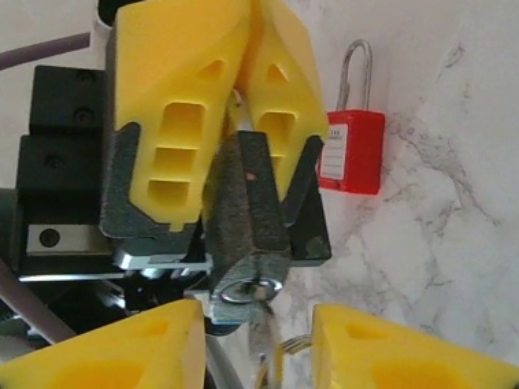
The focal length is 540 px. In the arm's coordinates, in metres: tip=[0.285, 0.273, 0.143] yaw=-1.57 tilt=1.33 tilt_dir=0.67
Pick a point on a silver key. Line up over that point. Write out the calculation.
Silver key: at (262, 352)
Going straight down, the gripper lands: right of the image
Error right in the image ≈ -0.011 m
Error up in the image ≈ -0.004 m
Image right, in the arm's axes = (cos(yaw), sin(yaw)) = (cos(-1.57), sin(-1.57)) = (0.001, -1.000)
Image up, in the arm's axes = (-sin(yaw), cos(yaw)) = (1.000, 0.001)
Move = error right × image right + error up × image up = -0.011 × (0.001, -1.000) + (-0.004) × (1.000, 0.001) = (-0.004, 0.011) m
Target = tip + move = (0.285, 0.273) + (-0.004, 0.011) = (0.281, 0.284) m
Distance to move = √((-0.004)² + 0.011²) = 0.012 m
Lined up before the move (within 0.02 m)? 0.012 < 0.02, so yes
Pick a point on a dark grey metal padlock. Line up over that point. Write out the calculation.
Dark grey metal padlock: at (252, 221)
Going straight down, the gripper lands: right of the image
Error right in the image ≈ 0.001 m
Error up in the image ≈ 0.019 m
Image right, in the arm's axes = (cos(yaw), sin(yaw)) = (cos(-1.57), sin(-1.57)) = (0.001, -1.000)
Image up, in the arm's axes = (-sin(yaw), cos(yaw)) = (1.000, 0.001)
Move = error right × image right + error up × image up = 0.001 × (0.001, -1.000) + 0.019 × (1.000, 0.001) = (0.019, -0.001) m
Target = tip + move = (0.285, 0.273) + (0.019, -0.001) = (0.304, 0.272) m
Distance to move = √(0.019² + (-0.001)²) = 0.019 m
Lined up before the move (within 0.02 m)? 0.019 < 0.02, so yes
